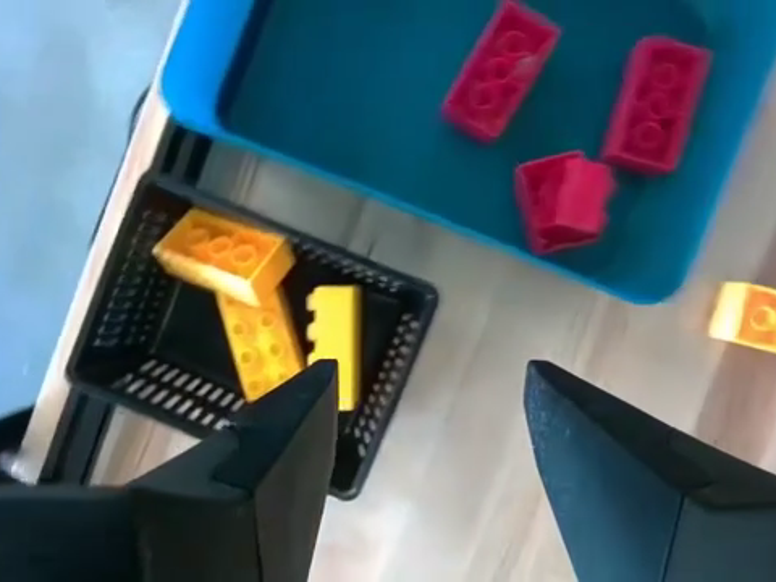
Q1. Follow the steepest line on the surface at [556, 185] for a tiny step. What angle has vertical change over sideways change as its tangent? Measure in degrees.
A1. approximately 80 degrees

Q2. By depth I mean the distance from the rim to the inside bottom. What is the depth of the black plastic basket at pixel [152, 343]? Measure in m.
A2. approximately 0.051 metres

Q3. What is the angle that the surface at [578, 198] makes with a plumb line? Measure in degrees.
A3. approximately 89 degrees

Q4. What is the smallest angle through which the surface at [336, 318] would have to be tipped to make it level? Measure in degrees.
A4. approximately 7 degrees

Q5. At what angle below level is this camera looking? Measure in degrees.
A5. approximately 88 degrees

